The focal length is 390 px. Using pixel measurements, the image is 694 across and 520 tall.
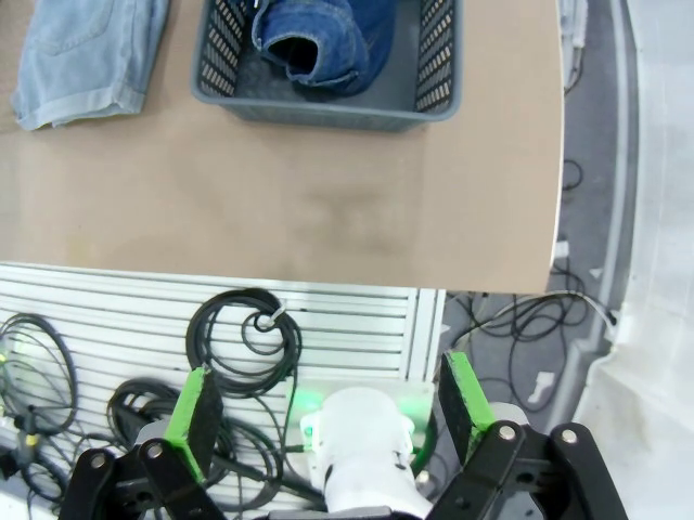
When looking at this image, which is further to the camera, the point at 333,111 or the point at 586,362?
the point at 586,362

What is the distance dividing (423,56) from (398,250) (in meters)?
0.219

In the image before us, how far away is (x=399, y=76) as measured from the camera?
15.97 inches

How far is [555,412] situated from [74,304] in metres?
1.815

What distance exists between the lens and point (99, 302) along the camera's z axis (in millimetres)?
572

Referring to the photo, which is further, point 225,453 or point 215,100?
point 225,453

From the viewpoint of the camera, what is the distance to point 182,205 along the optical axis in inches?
16.52

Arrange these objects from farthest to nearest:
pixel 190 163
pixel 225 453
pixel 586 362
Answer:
pixel 586 362 > pixel 225 453 > pixel 190 163

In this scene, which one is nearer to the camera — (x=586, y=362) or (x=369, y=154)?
(x=369, y=154)

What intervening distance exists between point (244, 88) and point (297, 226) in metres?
0.169

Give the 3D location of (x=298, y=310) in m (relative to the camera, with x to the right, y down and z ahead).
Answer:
(-0.071, 0.062, 0.590)

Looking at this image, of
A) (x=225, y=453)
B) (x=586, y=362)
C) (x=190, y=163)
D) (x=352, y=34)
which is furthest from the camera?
(x=586, y=362)

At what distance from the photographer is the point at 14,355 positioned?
571 millimetres

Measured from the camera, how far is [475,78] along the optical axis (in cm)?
41.3

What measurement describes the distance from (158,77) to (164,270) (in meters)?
0.230

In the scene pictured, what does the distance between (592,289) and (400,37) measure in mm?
1451

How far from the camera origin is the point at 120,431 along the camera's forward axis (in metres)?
0.589

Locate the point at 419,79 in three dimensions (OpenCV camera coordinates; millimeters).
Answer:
(79, -206, 393)

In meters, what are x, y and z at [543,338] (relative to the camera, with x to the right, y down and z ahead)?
(0.803, 0.284, 1.459)

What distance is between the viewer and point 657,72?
3.603ft

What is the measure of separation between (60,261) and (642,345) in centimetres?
175.1

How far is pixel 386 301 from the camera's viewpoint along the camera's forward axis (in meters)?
0.600

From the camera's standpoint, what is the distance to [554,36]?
0.406 meters
